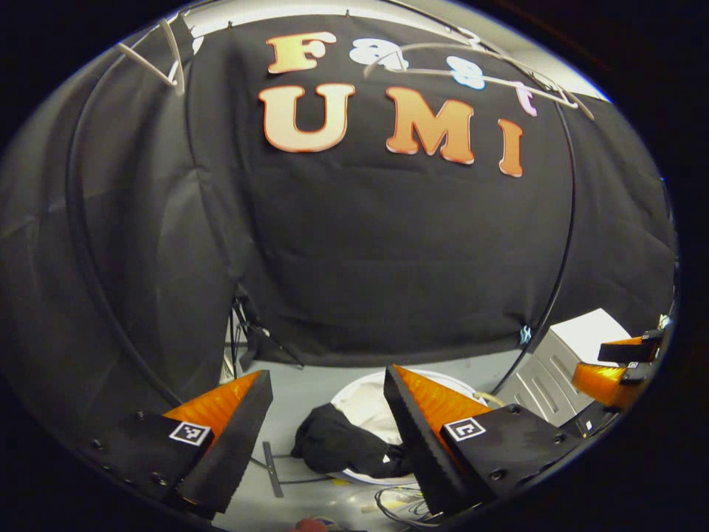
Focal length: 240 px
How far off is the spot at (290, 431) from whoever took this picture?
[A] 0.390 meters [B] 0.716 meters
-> B
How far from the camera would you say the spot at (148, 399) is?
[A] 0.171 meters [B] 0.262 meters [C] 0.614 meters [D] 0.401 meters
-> D
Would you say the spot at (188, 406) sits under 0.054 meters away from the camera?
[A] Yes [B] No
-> B
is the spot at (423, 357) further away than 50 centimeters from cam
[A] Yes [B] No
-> A
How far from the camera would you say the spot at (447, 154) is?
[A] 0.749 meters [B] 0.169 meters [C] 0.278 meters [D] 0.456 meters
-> A
